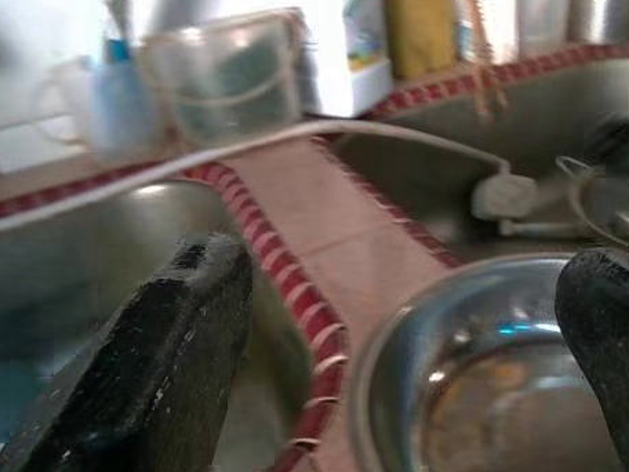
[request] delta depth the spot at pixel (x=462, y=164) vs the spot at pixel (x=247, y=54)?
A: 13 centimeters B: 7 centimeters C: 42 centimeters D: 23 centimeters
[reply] A
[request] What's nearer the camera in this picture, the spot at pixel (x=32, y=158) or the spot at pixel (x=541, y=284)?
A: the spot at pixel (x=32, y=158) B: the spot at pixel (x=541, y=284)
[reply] B
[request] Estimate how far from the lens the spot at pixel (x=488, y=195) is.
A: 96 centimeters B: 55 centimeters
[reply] B
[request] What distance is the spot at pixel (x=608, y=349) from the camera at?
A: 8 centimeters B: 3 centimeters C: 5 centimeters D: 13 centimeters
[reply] A
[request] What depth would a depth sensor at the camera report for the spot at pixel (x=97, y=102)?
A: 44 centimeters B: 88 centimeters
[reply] A
